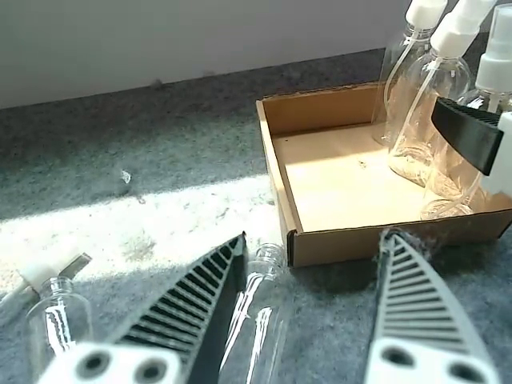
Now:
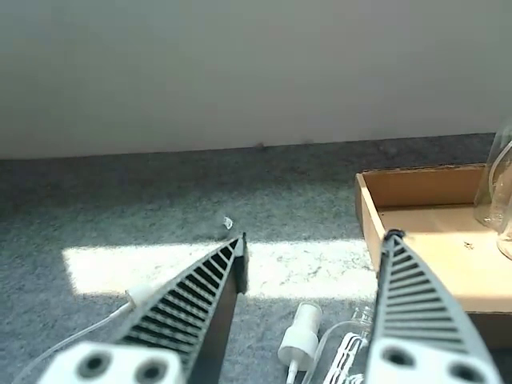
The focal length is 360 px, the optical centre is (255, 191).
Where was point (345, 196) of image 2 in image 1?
[250, 130]
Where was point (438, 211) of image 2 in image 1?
[338, 134]
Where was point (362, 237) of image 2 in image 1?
[267, 171]
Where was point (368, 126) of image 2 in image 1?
[269, 50]
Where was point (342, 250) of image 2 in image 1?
[249, 187]
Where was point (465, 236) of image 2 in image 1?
[360, 156]
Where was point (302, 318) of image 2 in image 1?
hidden
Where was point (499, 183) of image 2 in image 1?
[392, 99]
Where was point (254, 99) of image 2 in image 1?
[140, 30]
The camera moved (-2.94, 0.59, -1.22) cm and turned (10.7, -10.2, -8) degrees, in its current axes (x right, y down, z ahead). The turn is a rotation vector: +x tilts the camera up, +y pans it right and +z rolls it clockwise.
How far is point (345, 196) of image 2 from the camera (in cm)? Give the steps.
Same point in image 1: (250, 130)
Lens distortion: small
Without the rotation = (250, 130) rotated by (-10.7, 10.2, 8) degrees = (318, 202)
Parallax in x = 318 - 345 = -27 px
Pixels from centre = 318 - 255 = 63 px
Depth = (focal length * move right - pixels from centre * move ahead) / parallax = (360 * (-2.94) - 63 * (-1.22)) / (-27) = (-1058.4 - (-76.86)) / (-27) = -981.54 / (-27) = 36.4 cm
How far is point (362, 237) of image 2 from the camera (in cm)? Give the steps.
Same point in image 1: (267, 171)
Lens distortion: small
Without the rotation = (267, 171) rotated by (-10.7, 10.2, 8) degrees = (331, 245)
Parallax in x = 331 - 362 = -31 px
Pixels from centre = 331 - 255 = 76 px
Depth = (focal length * move right - pixels from centre * move ahead) / parallax = (360 * (-2.94) - 76 * (-1.22)) / (-31) = (-1058.4 - (-92.72)) / (-31) = -965.68 / (-31) = 31.2 cm
